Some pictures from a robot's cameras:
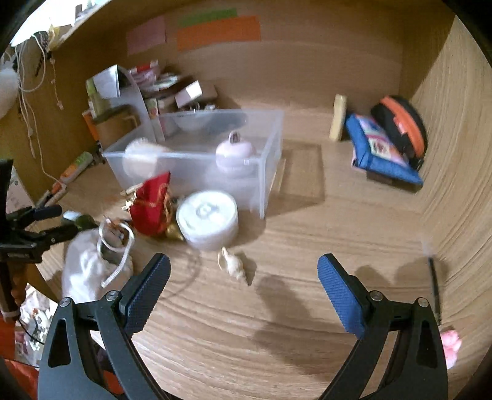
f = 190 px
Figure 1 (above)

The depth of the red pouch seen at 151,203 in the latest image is 200 millimeters.
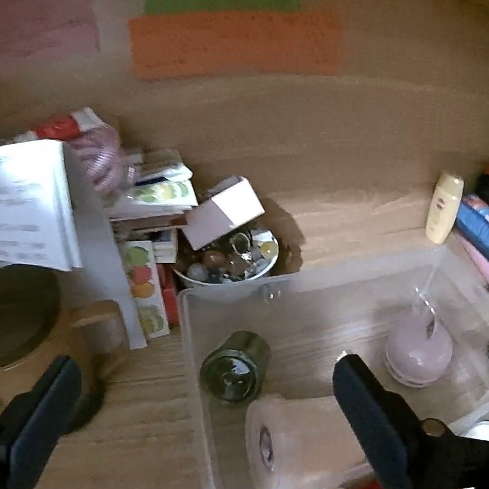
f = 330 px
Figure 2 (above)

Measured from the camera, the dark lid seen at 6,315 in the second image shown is 184 millimeters away.
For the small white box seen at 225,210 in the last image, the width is 34 millimeters.
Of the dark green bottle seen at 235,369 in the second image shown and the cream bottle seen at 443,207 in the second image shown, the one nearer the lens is the dark green bottle.
